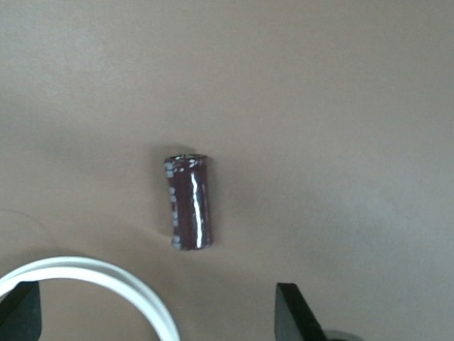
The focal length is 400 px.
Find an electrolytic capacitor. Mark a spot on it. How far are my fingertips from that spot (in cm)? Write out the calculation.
Where the fingertips would meet: at (157, 304), depth ≈ 16.4 cm
Electrolytic capacitor: at (189, 200), depth ≈ 26.4 cm
Ahead = object depth - fingertip depth = 26.4 - 16.4 = 10.0 cm
Right of the fingertips ≈ 1.5 cm
Down from the fingertips ≈ -3.1 cm
Straight-line distance = sqrt(ahead^2 + right^2 + down^2) = sqrt(10.0^2 + 1.5^2 + (-3.1)^2) = 10.6 cm
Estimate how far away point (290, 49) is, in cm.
28.2
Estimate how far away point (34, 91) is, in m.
0.281
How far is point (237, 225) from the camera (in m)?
0.292
